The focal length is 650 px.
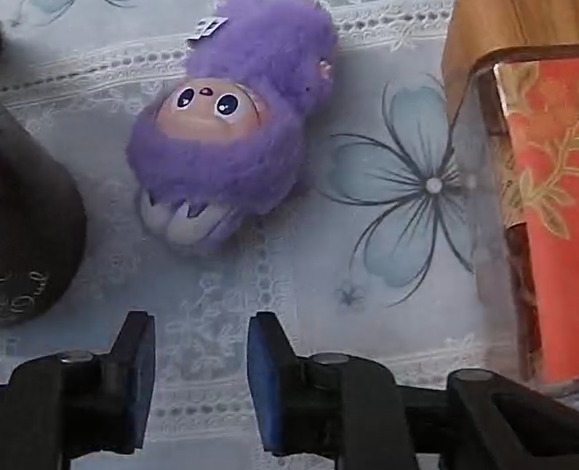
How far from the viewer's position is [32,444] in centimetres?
7.2

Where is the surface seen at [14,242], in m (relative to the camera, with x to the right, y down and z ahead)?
(-0.080, 0.003, 0.180)

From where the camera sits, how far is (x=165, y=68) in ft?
0.83

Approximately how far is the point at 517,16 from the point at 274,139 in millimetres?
83

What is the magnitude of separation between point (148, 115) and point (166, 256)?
0.183ft

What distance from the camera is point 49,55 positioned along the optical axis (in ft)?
0.85

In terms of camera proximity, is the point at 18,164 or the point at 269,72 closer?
the point at 18,164

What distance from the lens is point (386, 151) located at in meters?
0.24

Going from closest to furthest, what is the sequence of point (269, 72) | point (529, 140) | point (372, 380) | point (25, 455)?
point (25, 455), point (372, 380), point (529, 140), point (269, 72)

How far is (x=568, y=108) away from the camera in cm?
16.8

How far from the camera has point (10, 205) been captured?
0.17 m

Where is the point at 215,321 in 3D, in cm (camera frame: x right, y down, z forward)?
(-2.5, 3.0, 22.7)

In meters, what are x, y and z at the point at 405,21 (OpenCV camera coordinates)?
(0.047, -0.083, 0.249)

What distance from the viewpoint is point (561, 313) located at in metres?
0.16

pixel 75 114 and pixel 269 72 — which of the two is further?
pixel 75 114

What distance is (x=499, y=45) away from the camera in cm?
17.6

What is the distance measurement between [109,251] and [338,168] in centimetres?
8.9

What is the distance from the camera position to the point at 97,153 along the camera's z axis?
246 millimetres

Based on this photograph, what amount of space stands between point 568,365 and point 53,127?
0.21m

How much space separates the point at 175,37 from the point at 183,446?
0.16 metres

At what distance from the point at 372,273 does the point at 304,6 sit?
96 mm

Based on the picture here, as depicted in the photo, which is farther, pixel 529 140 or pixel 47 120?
pixel 47 120

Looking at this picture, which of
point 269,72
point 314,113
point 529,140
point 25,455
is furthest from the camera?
point 314,113
